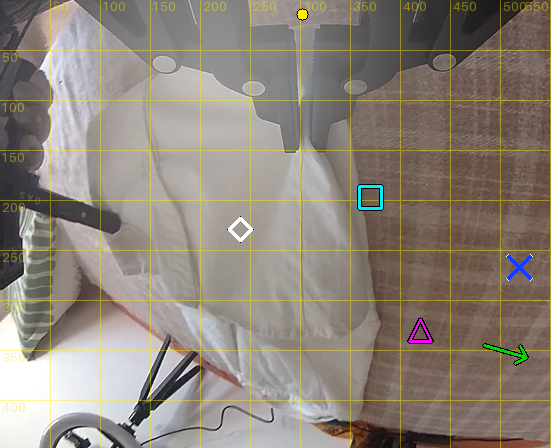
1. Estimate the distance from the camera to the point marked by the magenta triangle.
About 17.4 centimetres
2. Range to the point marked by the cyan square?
About 14.2 centimetres
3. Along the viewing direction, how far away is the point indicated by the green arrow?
About 13.6 centimetres
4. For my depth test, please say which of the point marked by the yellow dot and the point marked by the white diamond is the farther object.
The point marked by the white diamond
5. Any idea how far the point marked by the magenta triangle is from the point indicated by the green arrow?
About 9.9 centimetres
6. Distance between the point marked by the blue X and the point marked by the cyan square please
About 9.6 centimetres
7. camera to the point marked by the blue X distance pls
About 11.3 centimetres
